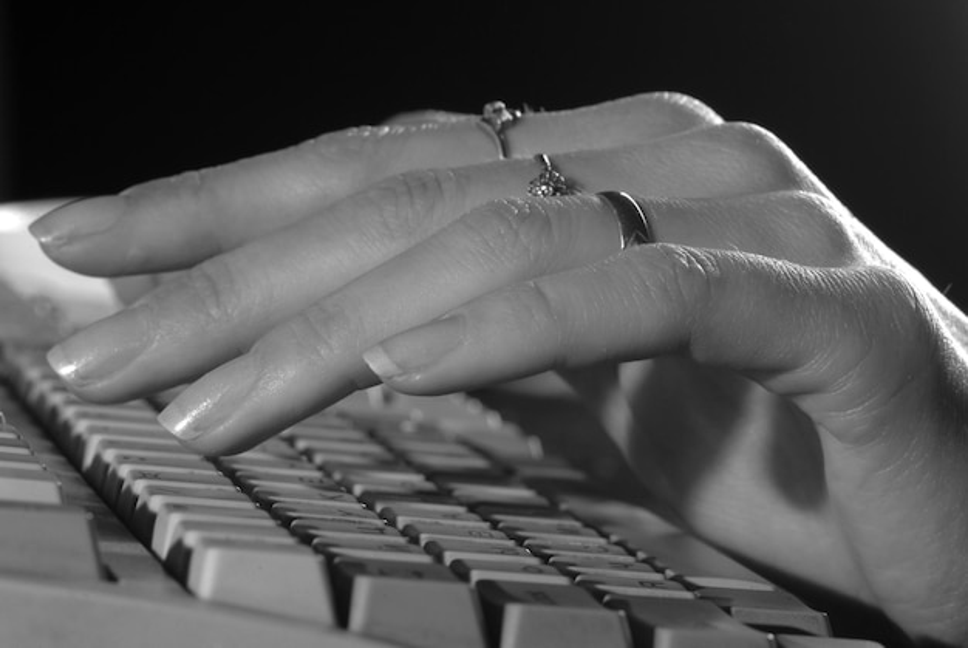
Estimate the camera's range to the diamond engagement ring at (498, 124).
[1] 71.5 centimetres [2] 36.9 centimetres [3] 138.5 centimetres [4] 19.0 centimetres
2
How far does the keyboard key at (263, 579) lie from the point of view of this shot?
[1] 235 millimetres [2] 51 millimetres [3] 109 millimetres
1
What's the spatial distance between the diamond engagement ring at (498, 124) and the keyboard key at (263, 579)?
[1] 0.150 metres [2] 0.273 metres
1
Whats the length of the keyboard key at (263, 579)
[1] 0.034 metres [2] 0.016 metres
2
